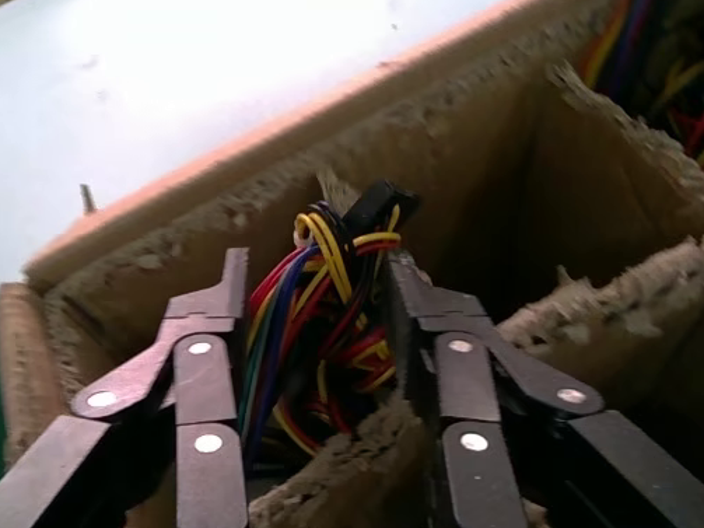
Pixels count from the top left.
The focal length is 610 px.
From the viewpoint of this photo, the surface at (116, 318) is 201 mm away.
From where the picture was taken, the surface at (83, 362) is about 177 mm away.
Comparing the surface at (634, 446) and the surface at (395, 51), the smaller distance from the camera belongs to the surface at (634, 446).
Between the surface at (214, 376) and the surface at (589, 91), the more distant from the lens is the surface at (589, 91).
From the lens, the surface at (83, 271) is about 184 mm away.
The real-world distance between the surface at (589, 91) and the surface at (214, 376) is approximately 156 mm.
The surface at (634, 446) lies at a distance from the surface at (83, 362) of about 148 mm.
